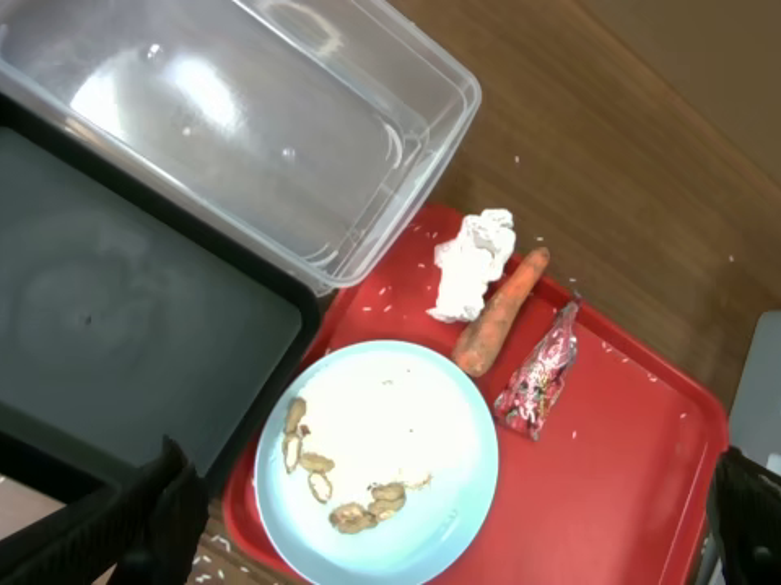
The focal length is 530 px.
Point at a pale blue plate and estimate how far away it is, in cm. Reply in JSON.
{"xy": [396, 553], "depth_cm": 40.1}
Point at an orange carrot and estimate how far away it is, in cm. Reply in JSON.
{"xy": [482, 338], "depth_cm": 42.3}
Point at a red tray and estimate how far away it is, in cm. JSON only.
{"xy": [594, 520], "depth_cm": 47.3}
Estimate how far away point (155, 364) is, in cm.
36.4
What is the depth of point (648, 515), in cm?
49.4
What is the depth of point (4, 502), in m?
0.323
